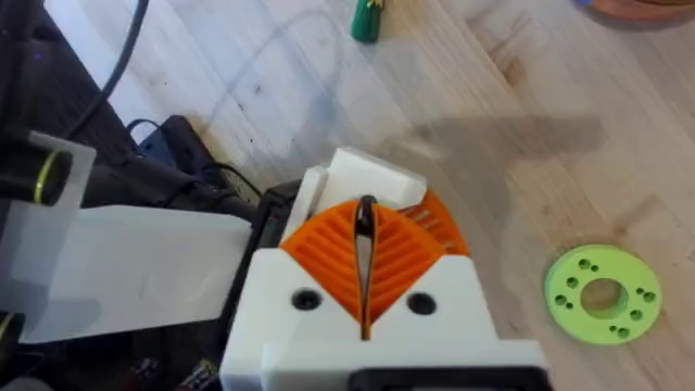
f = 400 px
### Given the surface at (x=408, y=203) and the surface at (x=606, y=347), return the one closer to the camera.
surface at (x=408, y=203)

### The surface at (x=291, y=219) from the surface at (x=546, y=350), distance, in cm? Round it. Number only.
31

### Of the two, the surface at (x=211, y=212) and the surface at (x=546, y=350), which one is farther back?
surface at (x=546, y=350)

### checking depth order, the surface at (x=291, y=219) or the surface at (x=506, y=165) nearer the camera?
surface at (x=291, y=219)

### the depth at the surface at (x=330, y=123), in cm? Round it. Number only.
40

